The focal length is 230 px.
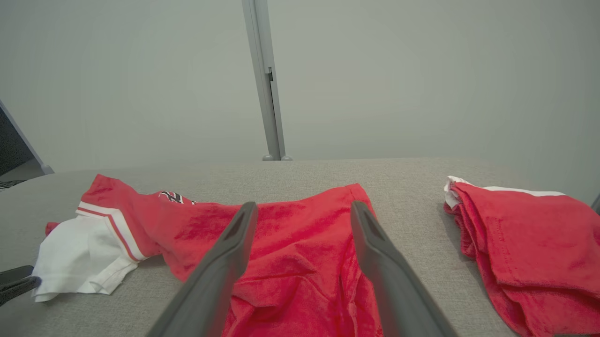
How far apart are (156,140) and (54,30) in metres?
0.415

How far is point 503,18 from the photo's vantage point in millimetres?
487

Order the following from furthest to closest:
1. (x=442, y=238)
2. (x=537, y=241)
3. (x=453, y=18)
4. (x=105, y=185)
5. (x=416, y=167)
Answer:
(x=453, y=18) > (x=416, y=167) > (x=105, y=185) > (x=442, y=238) > (x=537, y=241)

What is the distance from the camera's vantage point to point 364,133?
681mm

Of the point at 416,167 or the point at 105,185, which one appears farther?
the point at 416,167

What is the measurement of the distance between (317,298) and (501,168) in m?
0.397

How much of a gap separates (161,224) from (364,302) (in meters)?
0.172

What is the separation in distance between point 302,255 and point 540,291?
7.17 inches

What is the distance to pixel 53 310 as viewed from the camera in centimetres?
20.6

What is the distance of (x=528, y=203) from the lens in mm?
223

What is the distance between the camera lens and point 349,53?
0.575 metres

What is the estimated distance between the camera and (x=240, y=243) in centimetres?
8.0

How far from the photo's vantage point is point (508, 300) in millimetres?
173

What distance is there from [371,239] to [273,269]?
0.351 ft

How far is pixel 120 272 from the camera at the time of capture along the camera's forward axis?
22.4 centimetres

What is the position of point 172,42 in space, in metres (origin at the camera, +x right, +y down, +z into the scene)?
(-0.352, -0.401, 0.628)

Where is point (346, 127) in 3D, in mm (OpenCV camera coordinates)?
(136, -177, 679)

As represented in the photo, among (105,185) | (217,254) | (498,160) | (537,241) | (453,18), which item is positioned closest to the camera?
(217,254)

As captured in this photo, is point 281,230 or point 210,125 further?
point 210,125

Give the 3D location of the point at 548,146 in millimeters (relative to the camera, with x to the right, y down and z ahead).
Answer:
(697, -116, 619)

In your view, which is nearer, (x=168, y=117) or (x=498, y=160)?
(x=498, y=160)

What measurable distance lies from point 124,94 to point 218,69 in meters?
0.340

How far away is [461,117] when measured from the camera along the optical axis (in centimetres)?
61.7
